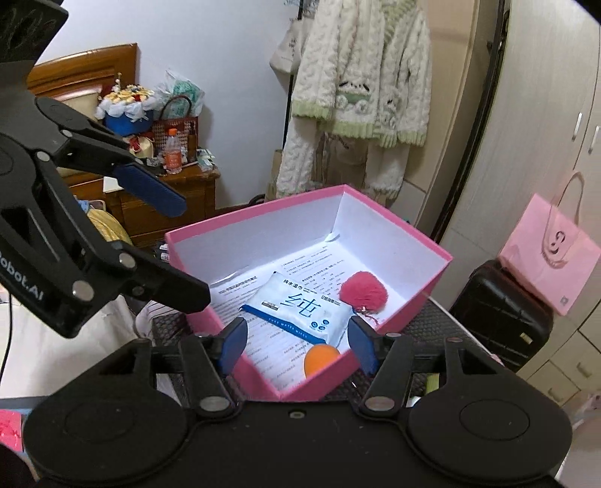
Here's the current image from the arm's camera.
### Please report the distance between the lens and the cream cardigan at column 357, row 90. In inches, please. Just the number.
30.2

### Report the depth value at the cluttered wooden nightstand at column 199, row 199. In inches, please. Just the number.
41.4

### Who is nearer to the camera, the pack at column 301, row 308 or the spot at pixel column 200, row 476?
spot at pixel column 200, row 476

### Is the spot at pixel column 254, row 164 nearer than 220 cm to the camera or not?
Yes.

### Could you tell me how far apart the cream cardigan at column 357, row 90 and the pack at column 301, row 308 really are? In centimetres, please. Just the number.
76.2

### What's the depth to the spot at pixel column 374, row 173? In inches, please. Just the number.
46.0

